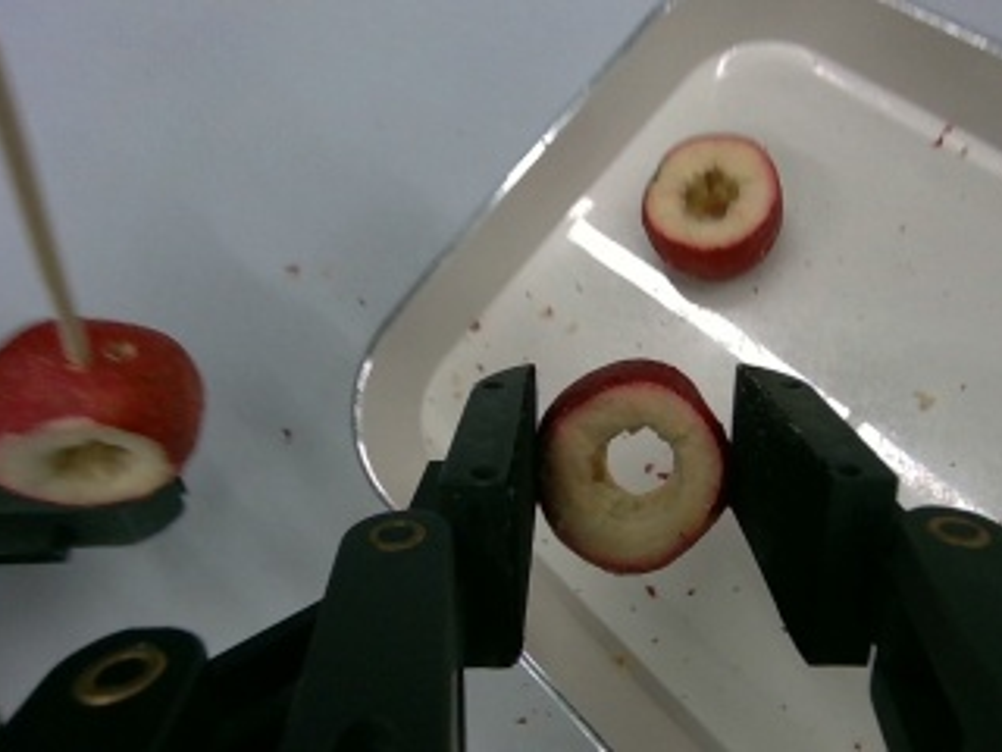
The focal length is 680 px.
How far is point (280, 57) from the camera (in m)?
0.22
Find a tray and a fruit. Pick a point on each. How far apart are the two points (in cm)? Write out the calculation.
Tray: pixel (991, 289), depth ≈ 13.6 cm
Fruit: pixel (627, 531), depth ≈ 8.1 cm
Difference across the image ≈ 8.5 cm
Depth difference = 13.6 - 8.1 = 5.5 cm
Distance = √(difference across the image² + depth difference²) = √(8.5² + 5.5²) = 10.1 cm
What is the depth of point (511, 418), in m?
0.08
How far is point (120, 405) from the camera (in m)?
0.10
